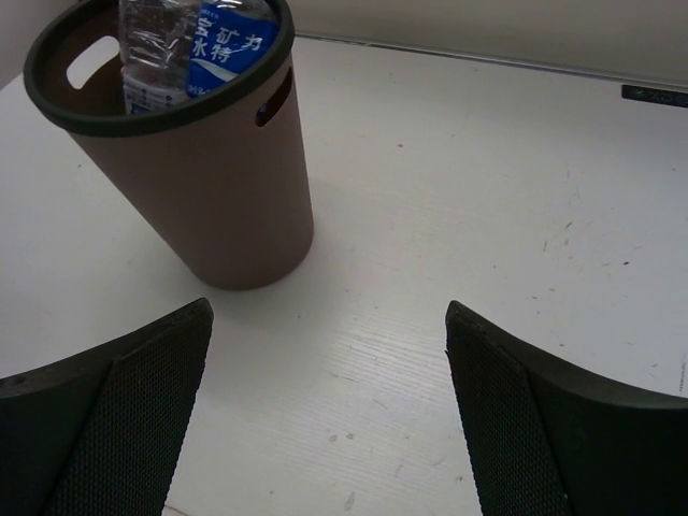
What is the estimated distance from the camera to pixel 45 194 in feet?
1.886

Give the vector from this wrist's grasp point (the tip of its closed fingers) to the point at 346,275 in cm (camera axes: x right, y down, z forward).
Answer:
(0.9, -0.4, 32.1)

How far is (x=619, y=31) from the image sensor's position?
0.595 metres

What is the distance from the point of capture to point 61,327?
462 millimetres

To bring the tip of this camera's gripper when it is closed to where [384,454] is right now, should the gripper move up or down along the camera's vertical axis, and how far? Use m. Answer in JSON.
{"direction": "down", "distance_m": 0.151}

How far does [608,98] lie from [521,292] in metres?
0.361

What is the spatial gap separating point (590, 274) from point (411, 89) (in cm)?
37.0

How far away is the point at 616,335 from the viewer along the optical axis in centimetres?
41.1

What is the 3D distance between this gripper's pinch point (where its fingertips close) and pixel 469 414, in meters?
0.058

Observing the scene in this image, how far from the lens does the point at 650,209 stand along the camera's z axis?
19.21 inches

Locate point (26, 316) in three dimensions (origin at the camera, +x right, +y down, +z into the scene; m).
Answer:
(-0.362, 0.059, 0.473)

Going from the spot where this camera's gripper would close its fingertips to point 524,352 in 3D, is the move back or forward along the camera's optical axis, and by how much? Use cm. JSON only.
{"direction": "back", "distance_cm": 5.3}

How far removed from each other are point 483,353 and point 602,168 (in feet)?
1.740

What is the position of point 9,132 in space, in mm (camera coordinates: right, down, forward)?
(-526, -207, 653)

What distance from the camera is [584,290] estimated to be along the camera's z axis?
1.440 feet

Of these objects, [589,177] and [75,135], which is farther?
[589,177]

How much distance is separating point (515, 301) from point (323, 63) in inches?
19.41

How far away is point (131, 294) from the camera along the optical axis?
1.570ft

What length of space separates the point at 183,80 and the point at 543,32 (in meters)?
0.560

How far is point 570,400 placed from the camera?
6.5cm

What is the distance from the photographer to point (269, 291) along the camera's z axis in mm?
466

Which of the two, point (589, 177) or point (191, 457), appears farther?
point (589, 177)

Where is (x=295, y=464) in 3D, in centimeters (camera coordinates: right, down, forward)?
(-4.4, 17.7, 37.1)

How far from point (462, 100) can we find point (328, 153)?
0.712ft

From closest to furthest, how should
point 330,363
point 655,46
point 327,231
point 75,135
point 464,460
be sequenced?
point 75,135
point 464,460
point 330,363
point 327,231
point 655,46

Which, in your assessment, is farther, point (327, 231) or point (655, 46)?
point (655, 46)

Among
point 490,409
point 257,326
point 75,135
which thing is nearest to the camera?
point 490,409
